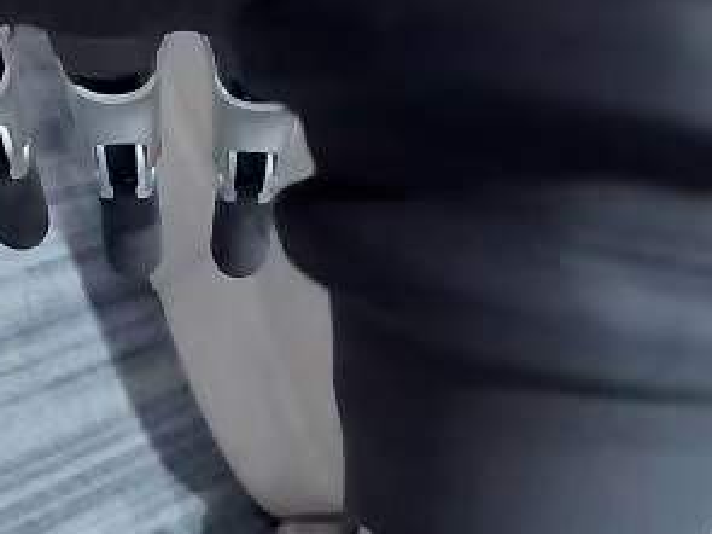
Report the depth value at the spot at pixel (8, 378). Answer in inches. 21.5 in
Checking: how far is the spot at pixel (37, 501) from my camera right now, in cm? 52.8 cm
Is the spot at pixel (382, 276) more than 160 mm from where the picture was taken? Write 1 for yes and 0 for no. 0
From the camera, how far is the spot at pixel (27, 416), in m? 0.545 m
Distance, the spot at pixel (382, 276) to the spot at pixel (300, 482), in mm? 580 mm
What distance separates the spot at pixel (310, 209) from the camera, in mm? 69 mm
